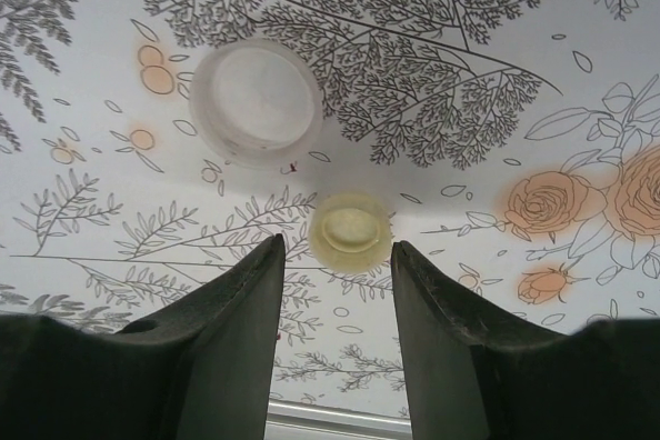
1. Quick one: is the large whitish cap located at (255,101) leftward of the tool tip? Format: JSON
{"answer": true}
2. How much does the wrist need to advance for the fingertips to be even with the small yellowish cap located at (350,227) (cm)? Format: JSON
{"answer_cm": 1.3}
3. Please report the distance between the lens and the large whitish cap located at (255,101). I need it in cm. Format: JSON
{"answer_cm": 14.1}
